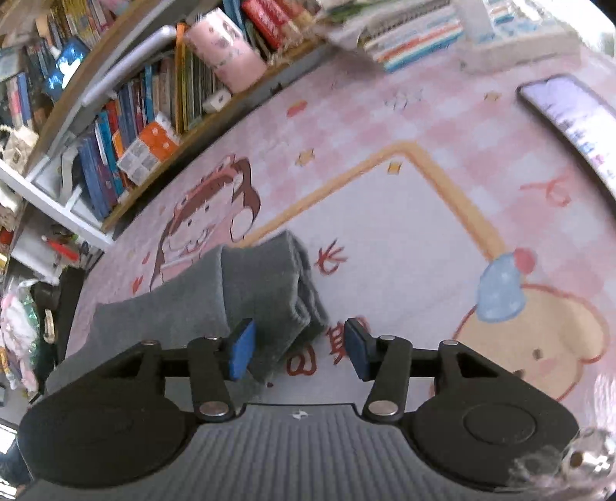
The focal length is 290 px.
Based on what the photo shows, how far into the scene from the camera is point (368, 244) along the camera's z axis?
19.4 centimetres

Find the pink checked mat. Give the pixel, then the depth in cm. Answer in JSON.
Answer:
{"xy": [385, 215], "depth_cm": 19.7}

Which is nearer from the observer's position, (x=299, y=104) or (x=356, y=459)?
(x=356, y=459)

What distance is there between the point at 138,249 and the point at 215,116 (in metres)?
0.289

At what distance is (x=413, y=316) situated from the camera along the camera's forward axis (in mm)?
151

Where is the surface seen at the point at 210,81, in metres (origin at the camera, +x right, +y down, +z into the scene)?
(-0.177, -0.355, 0.486)

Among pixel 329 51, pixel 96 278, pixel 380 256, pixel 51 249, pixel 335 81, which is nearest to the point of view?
pixel 380 256

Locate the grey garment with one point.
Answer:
[239,296]

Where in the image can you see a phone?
[569, 127]

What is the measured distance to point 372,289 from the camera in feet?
0.575

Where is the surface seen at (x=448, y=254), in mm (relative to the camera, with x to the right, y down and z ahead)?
(89, -1, 155)

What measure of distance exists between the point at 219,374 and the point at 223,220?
0.900 feet

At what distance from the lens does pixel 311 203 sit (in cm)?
25.1

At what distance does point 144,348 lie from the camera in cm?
8.0

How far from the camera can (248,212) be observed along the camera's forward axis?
0.993 feet

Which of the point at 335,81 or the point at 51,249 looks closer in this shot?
the point at 335,81

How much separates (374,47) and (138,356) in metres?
0.368

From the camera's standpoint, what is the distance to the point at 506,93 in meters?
0.177

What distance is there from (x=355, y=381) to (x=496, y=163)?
0.568ft

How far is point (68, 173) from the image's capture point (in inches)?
19.88
